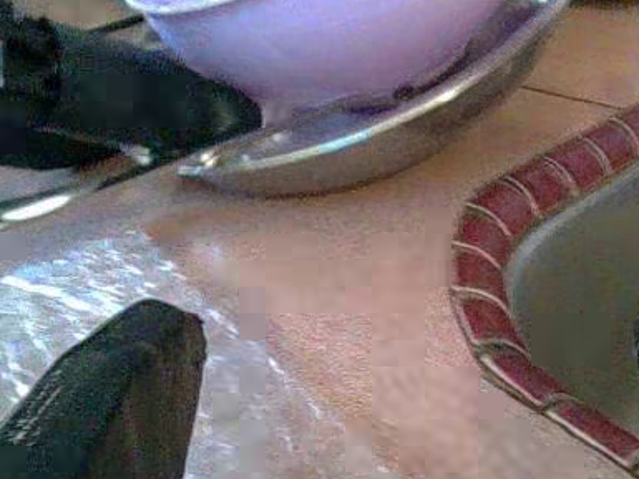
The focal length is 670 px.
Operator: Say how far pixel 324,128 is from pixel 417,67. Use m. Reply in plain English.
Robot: 0.033 metres or so.
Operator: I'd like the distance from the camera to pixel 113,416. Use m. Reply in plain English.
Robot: Pixel 113,416 sits about 0.067 metres away.
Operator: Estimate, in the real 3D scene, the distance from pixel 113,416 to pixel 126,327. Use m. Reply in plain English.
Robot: It comes to 0.018 metres.
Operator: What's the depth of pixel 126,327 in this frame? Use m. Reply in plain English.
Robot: Maybe 0.084 metres.
